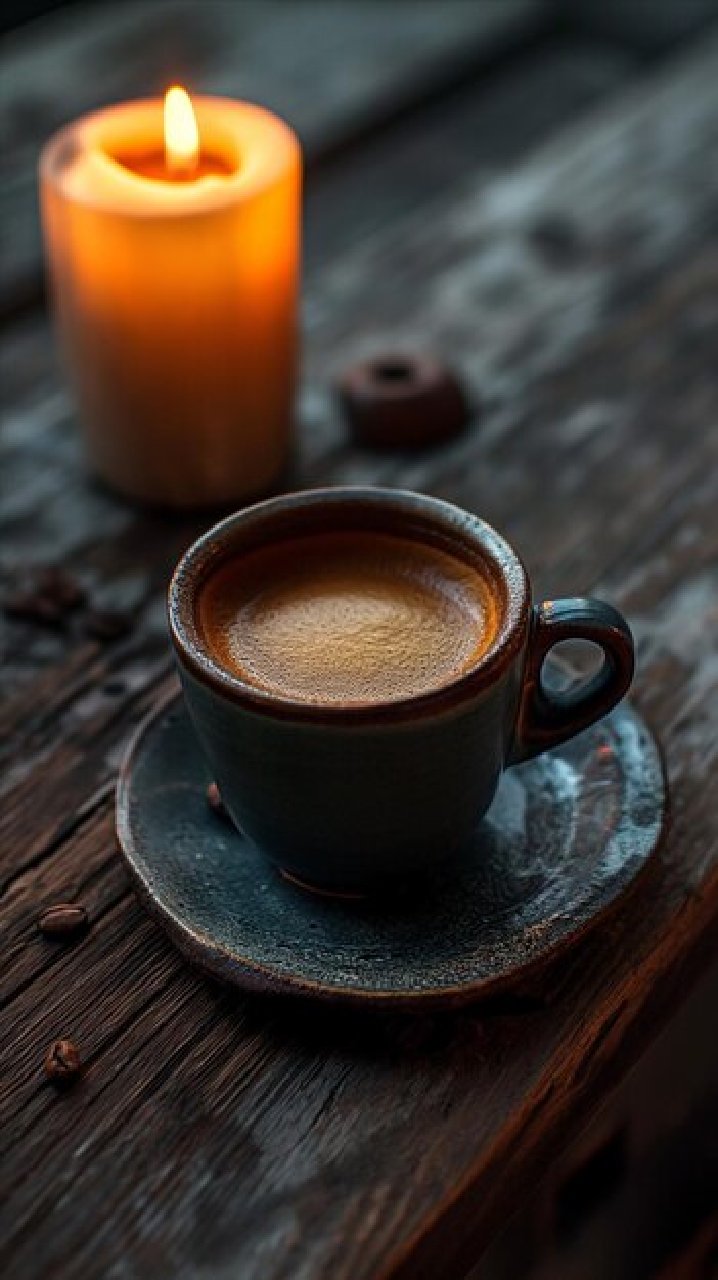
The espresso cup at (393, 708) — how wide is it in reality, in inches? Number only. 3.4
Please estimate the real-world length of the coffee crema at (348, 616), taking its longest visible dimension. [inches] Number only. 2.6
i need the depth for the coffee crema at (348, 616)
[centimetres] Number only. 52.1
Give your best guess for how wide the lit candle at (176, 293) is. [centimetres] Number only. 6.5
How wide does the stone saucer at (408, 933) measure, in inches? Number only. 4.4
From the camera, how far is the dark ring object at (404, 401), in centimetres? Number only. 69.0
